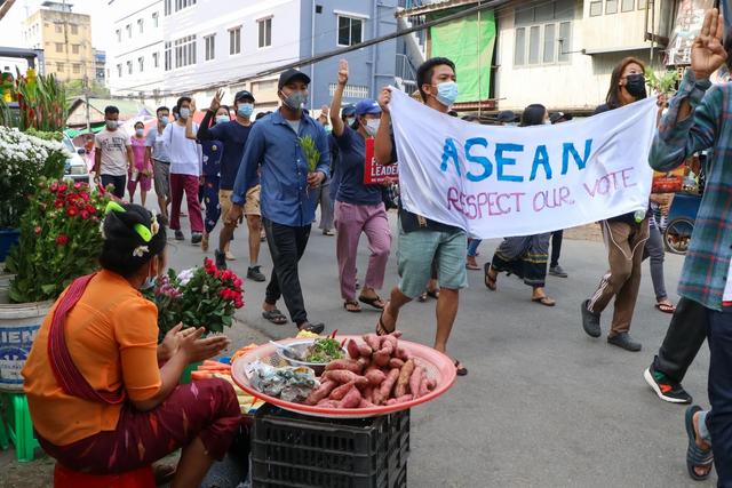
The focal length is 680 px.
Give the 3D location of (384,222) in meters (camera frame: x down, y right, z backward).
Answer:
(-0.21, 0.18, -6.57)

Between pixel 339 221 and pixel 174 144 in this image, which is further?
pixel 174 144

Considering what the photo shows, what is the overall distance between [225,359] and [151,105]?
46.7 meters

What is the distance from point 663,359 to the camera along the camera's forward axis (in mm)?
4148

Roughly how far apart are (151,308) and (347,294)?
13.2ft

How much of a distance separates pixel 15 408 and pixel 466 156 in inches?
131

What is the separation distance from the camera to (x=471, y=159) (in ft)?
16.6

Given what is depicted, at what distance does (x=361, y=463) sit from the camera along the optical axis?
2.44m

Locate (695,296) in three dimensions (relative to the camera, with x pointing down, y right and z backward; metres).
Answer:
(0.22, 1.36, -2.79)

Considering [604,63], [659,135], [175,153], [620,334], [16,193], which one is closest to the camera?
[659,135]

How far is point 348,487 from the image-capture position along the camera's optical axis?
2.45m

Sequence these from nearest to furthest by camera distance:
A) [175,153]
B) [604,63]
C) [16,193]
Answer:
[16,193] → [175,153] → [604,63]

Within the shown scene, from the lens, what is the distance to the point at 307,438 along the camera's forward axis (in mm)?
2508

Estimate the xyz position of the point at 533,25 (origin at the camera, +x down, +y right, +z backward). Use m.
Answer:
(-7.01, 5.38, -21.67)

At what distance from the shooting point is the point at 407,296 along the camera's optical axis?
4.56m

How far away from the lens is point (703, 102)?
8.98ft

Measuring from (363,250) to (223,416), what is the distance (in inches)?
281

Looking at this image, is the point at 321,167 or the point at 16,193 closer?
the point at 16,193

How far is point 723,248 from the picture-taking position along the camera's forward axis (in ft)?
9.03

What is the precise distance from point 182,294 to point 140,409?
116 centimetres

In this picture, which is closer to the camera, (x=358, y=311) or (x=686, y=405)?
(x=686, y=405)

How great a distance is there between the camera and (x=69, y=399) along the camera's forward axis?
245 cm

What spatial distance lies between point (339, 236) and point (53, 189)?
336 centimetres
